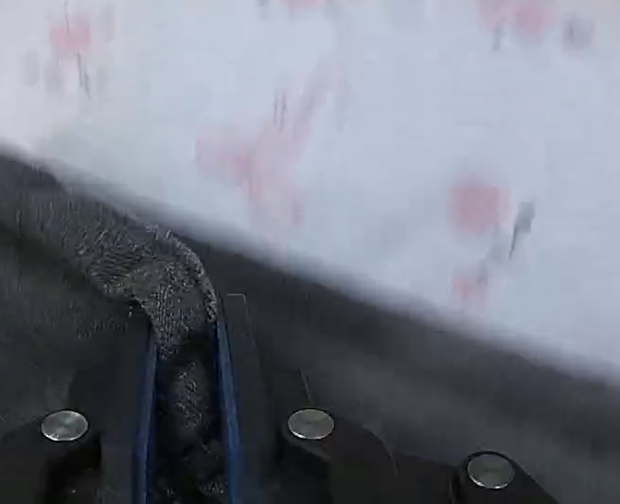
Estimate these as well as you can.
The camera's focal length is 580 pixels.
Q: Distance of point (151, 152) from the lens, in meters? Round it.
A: approx. 0.24 m
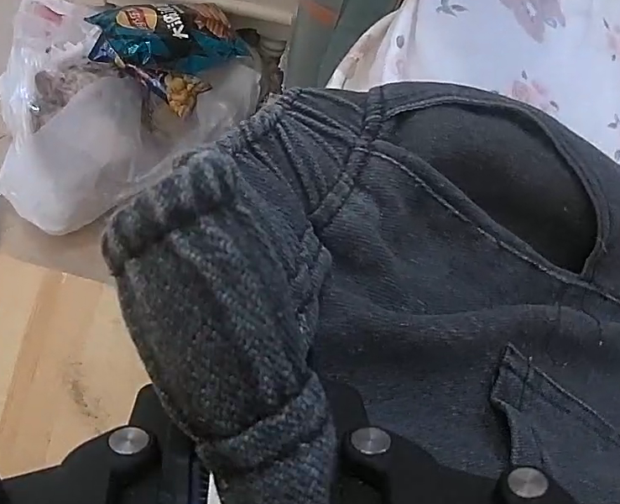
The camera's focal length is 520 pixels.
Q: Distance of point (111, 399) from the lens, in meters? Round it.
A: approx. 0.49 m
